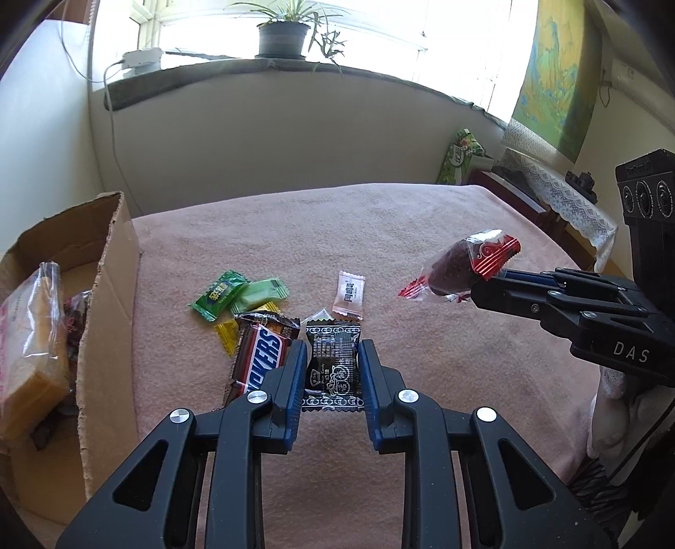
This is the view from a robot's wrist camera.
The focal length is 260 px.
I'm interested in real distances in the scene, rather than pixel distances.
- the point at <146, 286>–the point at <349, 224> distance: 0.206 m
- the point at <535, 404>–the point at <257, 224> distance: 0.301 m
- the point at <293, 251>–the point at <427, 217> distance: 0.182 m
